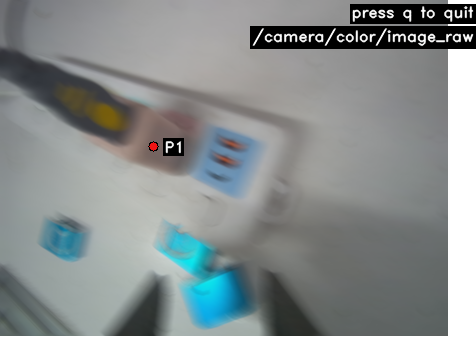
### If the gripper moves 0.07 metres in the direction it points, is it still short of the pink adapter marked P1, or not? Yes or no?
no

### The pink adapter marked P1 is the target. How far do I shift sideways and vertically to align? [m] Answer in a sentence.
That's 0.025 metres to the left and 0.055 metres up.

